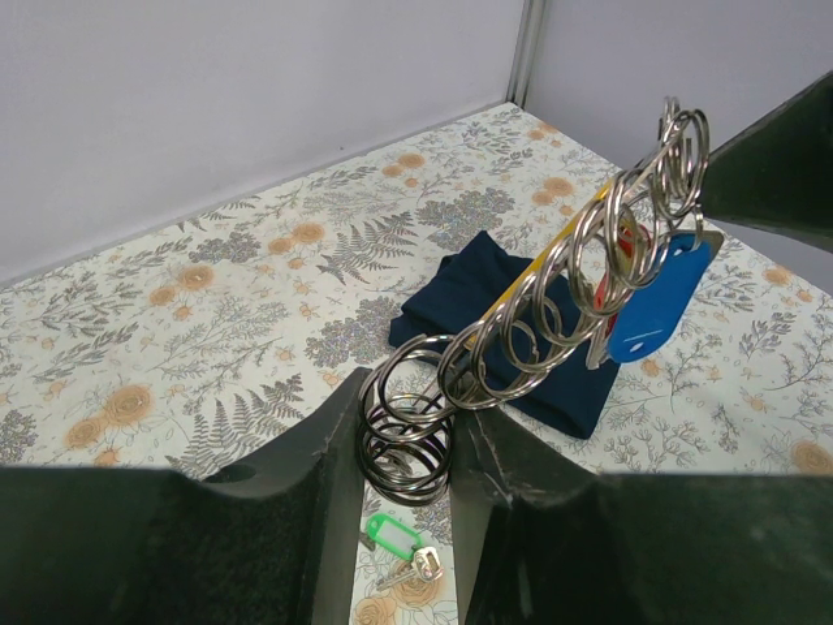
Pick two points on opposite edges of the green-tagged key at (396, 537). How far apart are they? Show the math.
Physical size ~ 4.5 cm
Endpoints: (368, 520), (416, 550)
Apparent size = sqrt((416 - 368)**2 + (550 - 520)**2) = 57 px
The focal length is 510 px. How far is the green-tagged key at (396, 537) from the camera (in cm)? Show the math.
Depth = focal length * physical size / apparent size = 510 * 4.5 / 57 = 40.3 cm
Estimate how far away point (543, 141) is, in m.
0.817
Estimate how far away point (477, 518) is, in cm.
7.5
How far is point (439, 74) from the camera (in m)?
0.796
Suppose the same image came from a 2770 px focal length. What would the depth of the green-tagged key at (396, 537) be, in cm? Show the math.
Depth = focal length * physical size / apparent size = 2770 * 4.5 / 57 = 218.7 cm
